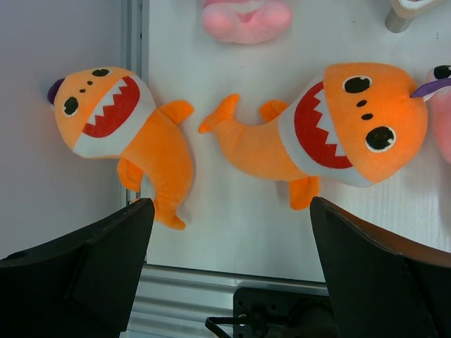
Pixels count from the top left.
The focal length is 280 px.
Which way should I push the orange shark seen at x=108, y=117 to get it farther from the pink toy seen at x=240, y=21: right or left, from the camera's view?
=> left
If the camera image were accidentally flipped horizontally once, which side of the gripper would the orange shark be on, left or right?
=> right
